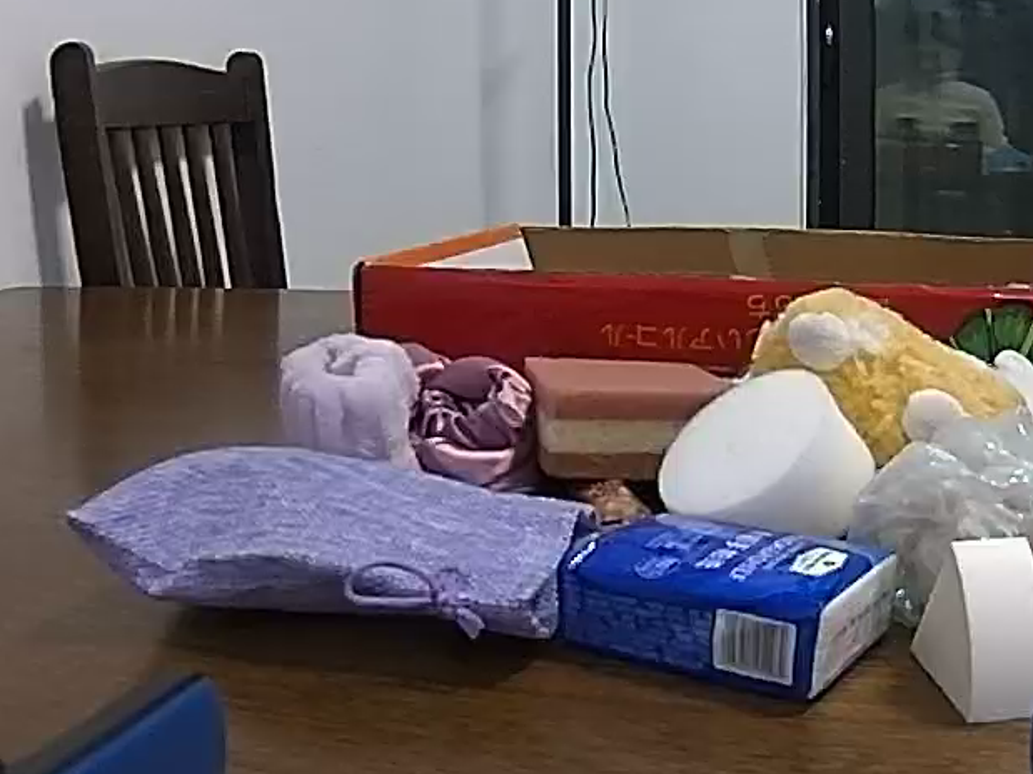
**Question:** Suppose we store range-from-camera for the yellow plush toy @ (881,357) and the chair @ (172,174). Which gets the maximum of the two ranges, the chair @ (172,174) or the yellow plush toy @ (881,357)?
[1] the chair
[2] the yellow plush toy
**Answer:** 1

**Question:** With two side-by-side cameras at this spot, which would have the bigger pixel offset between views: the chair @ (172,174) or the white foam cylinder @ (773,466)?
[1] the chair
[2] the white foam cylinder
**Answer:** 2

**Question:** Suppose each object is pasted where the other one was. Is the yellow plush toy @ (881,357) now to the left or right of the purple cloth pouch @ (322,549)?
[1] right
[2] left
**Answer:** 2

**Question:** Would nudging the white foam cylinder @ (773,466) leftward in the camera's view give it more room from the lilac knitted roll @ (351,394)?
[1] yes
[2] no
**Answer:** 2

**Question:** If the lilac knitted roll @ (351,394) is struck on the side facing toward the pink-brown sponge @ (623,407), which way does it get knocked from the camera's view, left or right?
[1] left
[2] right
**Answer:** 1

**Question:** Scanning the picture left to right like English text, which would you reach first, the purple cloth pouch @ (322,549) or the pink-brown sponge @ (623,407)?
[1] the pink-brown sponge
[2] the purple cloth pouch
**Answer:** 2

